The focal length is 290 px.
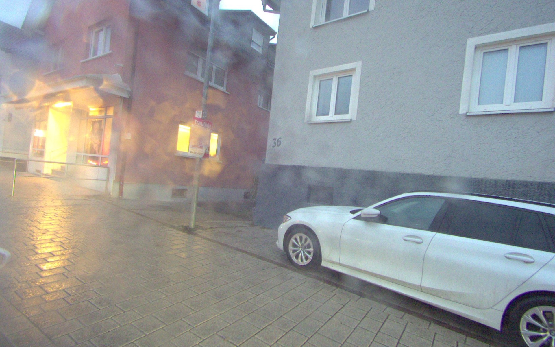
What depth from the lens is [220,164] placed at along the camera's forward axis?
44.2 ft

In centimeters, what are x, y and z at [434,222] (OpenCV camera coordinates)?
(181, 46, 332)

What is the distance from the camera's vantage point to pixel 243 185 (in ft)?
49.2

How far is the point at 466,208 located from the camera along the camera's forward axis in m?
3.18

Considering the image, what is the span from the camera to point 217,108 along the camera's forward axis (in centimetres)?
1302

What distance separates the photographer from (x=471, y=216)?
10.3 feet

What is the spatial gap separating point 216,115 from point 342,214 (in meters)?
10.2

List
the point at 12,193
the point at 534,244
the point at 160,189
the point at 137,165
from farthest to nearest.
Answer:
1. the point at 160,189
2. the point at 137,165
3. the point at 12,193
4. the point at 534,244

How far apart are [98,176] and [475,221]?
36.2 feet

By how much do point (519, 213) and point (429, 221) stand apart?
821 millimetres

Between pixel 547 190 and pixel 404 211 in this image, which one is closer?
pixel 404 211

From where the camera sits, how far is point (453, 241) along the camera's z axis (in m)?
3.13

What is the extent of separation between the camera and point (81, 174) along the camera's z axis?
1090 cm

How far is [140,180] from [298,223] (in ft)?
26.2

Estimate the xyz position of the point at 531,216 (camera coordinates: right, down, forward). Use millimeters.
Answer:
(2511, 338, 2834)

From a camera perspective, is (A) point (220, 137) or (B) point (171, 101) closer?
(B) point (171, 101)

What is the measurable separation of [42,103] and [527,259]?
15.4 metres

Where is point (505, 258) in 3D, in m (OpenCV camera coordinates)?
(2.23, 0.73, 2.81)

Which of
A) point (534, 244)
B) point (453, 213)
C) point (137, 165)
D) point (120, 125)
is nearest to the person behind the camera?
point (534, 244)

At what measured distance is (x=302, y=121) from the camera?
7244 millimetres

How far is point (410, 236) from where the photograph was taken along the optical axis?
11.2 feet

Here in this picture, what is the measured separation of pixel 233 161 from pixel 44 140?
890cm

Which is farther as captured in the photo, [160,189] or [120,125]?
[160,189]
